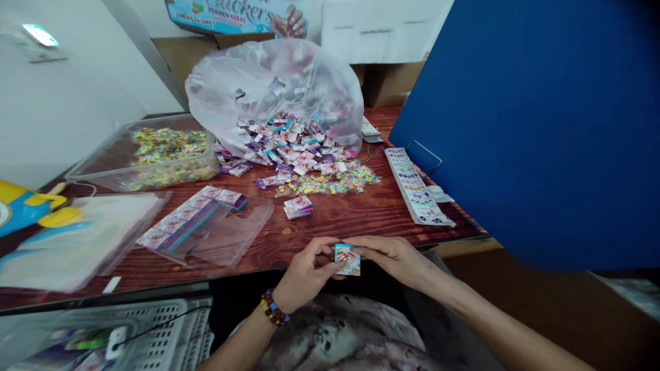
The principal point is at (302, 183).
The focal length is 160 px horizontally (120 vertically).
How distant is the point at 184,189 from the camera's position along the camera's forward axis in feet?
1.709

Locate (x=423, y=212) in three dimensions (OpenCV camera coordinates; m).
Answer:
(0.279, 0.088, 0.375)

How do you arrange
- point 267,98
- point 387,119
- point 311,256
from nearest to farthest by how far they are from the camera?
point 311,256 → point 267,98 → point 387,119

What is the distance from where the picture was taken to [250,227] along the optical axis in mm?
397

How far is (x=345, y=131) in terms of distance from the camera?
56.4 cm

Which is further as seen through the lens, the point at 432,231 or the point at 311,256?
the point at 432,231

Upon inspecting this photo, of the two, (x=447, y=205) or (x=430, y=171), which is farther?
(x=430, y=171)

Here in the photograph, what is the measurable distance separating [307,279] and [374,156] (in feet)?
1.809

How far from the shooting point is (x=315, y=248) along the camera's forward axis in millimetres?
258

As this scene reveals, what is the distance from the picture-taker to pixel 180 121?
708 millimetres

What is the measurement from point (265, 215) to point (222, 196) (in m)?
0.125

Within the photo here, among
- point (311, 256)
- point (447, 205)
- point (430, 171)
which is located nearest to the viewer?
point (311, 256)

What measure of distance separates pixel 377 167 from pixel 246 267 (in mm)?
523

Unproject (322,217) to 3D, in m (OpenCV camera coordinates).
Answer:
(0.051, 0.111, 0.410)

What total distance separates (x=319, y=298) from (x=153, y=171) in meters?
0.699

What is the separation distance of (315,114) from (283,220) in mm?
464

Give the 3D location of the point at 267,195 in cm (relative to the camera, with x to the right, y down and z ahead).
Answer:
(-10.2, 4.4, 47.2)

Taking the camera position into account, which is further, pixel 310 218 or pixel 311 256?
pixel 310 218

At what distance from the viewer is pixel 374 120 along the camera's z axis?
0.814m

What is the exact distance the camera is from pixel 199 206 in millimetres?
395

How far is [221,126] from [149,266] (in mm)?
500

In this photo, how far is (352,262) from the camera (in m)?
0.268

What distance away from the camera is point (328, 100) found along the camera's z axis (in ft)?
1.738
